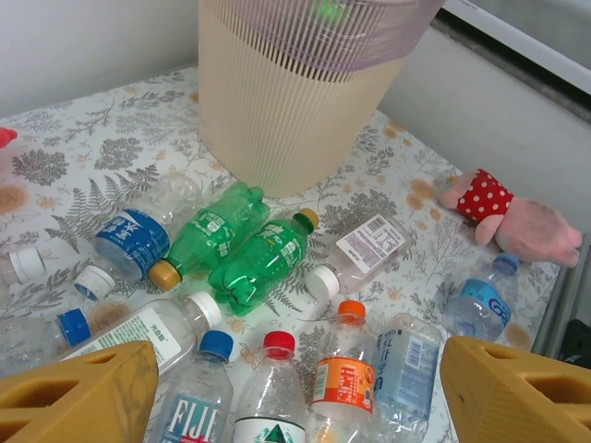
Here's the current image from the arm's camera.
Question: What is the depth value of the red-capped bottle at (x=272, y=389)?
Answer: About 32.1 cm.

Question: Taking 30 cm as the threshold, is the spot at (x=51, y=20) beyond it from the camera? (Y/N)
Answer: Y.

Question: Camera distance of the spot at (x=149, y=393)?
Answer: About 9.1 cm.

Question: Camera distance of the spot at (x=435, y=395)?
Answer: About 40.5 cm.

